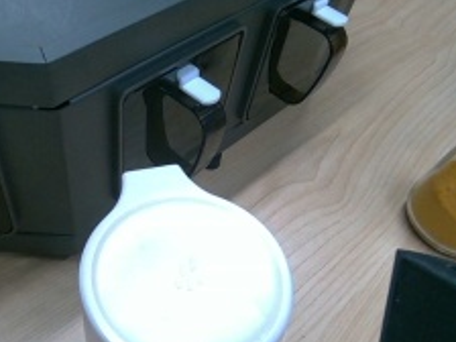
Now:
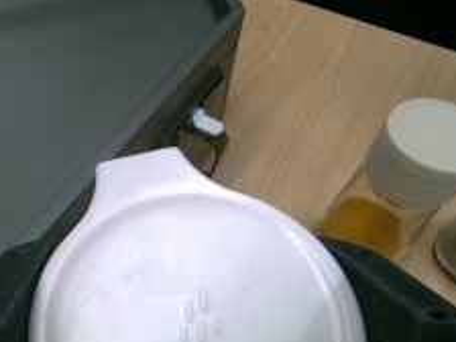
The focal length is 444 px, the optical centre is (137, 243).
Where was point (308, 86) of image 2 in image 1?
[425, 58]
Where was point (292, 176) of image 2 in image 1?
[391, 137]
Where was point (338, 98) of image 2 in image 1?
out of view
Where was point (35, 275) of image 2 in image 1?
on the gripper
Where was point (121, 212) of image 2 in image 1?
moved
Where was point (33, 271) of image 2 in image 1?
on the gripper
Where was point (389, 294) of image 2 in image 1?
on the gripper
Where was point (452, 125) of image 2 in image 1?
out of view
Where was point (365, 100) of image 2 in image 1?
out of view
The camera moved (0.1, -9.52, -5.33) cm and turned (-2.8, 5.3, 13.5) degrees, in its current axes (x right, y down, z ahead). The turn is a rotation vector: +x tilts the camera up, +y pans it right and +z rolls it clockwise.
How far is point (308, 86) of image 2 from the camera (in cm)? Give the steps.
Match in image 1: (425, 58)
Lens distortion: small
Without the rotation = (425, 58) rotated by (2.8, -5.3, -13.5) degrees = (325, -15)
Parallax in y = -15 - 86 = -101 px
Pixels from centre = -15 - 243 = -258 px
Depth = (focal length * move down - pixels from centre * move ahead) / parallax = (444 * (-9.52) - (-258) * (-5.33)) / (-101) = (-4226.88 - 1375.14) / (-101) = -5602.02 / (-101) = 55.5 cm
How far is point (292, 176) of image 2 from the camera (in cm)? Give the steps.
Match in image 1: (391, 137)
Lens distortion: small
Without the rotation = (391, 137) rotated by (2.8, -5.3, -13.5) degrees = (310, 69)
Parallax in y = 69 - 176 = -107 px
Pixels from centre = 69 - 243 = -174 px
Depth = (focal length * move down - pixels from centre * move ahead) / parallax = (444 * (-9.52) - (-174) * (-5.33)) / (-107) = (-4226.88 - 927.42) / (-107) = -5154.3 / (-107) = 48.2 cm
